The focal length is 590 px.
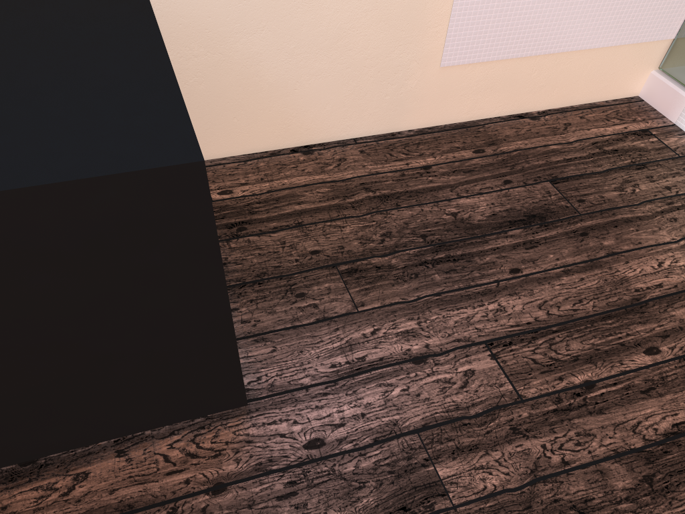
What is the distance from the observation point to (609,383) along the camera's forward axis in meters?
1.60

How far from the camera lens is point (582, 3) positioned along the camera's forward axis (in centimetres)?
220

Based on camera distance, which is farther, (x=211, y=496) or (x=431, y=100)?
(x=431, y=100)

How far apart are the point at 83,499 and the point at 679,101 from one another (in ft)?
8.58

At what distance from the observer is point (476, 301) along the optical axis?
178 centimetres

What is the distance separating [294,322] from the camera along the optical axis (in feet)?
5.55

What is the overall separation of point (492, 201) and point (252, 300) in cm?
94

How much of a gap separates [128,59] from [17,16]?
0.30 meters

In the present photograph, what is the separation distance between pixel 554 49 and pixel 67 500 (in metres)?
2.24

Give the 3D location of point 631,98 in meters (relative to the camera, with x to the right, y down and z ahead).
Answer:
(1.30, -0.82, 2.66)

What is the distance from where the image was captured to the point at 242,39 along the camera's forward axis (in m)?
1.89

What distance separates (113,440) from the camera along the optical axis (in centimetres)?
143

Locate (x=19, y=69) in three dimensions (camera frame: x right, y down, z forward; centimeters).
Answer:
(-55, -36, 101)

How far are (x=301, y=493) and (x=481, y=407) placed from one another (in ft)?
1.68

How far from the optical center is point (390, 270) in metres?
1.85

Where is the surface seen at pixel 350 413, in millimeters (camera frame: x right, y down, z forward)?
(21, 337, 1508)

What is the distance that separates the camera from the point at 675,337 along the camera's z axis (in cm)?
172

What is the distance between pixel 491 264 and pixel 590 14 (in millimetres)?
1122

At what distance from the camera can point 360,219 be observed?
6.58ft

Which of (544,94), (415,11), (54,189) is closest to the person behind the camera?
(54,189)

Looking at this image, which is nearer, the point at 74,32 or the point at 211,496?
the point at 74,32

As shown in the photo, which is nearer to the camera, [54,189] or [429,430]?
[54,189]

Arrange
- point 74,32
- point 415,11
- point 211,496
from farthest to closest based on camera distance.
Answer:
point 415,11
point 211,496
point 74,32
